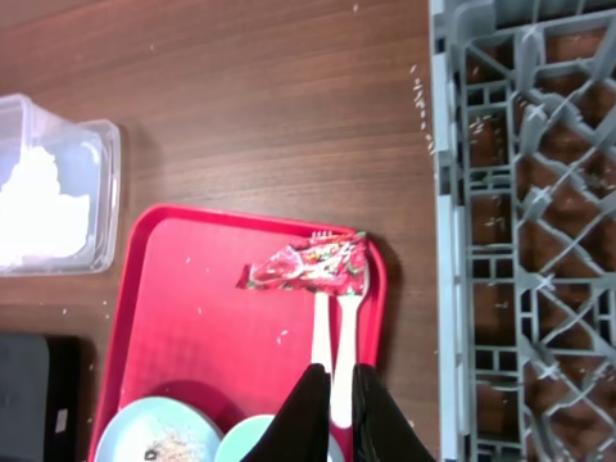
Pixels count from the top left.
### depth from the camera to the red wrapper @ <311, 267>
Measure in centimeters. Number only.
38.3

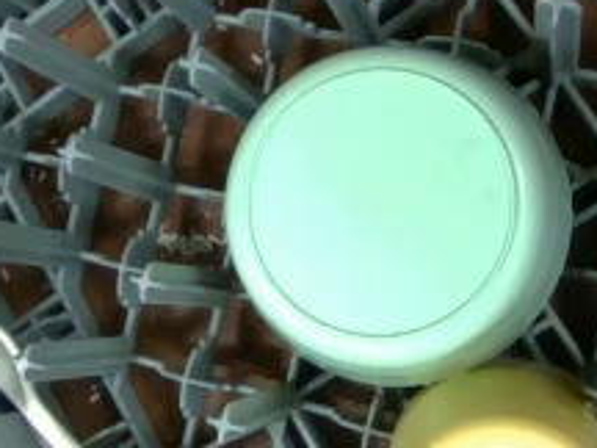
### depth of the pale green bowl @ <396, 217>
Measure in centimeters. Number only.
27.1

